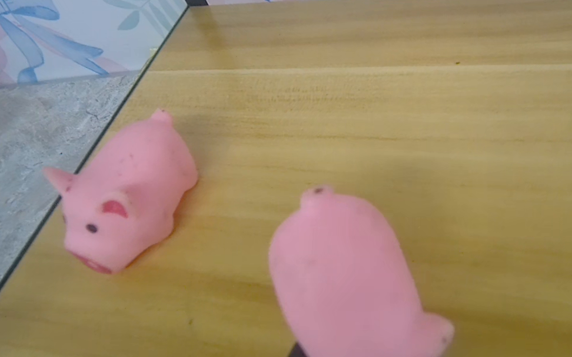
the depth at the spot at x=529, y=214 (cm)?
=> 10.9 centimeters
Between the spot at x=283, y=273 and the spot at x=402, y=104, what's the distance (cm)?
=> 8.2 centimeters
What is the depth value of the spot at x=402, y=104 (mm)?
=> 148 millimeters
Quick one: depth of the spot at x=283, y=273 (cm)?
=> 9.8 centimeters
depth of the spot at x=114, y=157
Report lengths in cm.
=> 13.9 centimeters
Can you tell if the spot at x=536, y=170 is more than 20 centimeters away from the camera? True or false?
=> False
